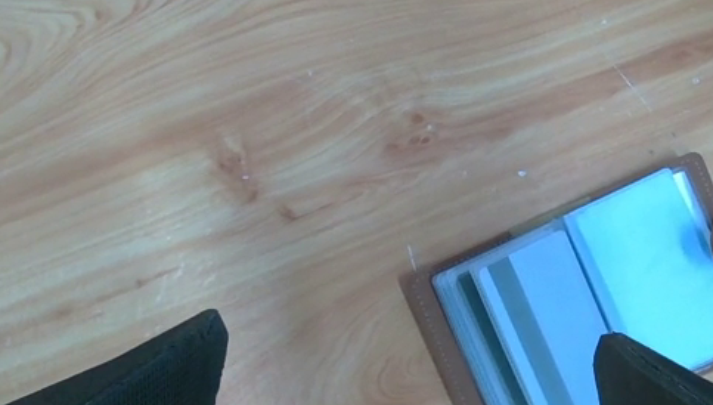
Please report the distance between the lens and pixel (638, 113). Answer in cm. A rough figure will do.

32 cm

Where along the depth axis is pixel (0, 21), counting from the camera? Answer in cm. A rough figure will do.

32 cm

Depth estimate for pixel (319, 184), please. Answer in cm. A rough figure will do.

31 cm

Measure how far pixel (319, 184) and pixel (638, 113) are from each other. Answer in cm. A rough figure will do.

17 cm

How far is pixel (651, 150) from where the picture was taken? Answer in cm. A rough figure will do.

32 cm

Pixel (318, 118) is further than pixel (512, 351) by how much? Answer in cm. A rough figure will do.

4 cm

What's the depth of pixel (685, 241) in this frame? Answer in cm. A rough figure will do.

29 cm

